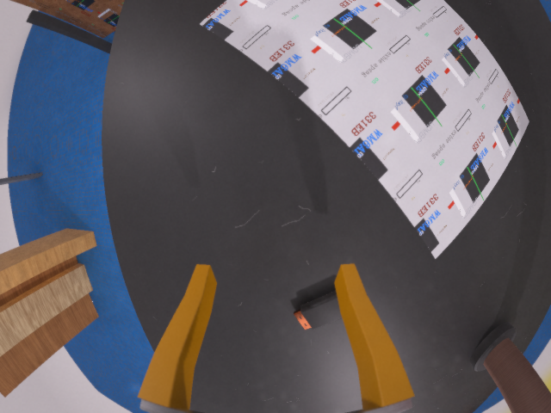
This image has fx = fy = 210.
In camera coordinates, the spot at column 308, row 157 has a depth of 14.8 cm.
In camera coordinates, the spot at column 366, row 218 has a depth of 15.1 cm.
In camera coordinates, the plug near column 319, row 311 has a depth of 16.1 cm.
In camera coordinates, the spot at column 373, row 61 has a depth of 12.6 cm.
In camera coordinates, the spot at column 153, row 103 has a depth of 15.4 cm.
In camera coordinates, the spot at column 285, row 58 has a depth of 13.5 cm.
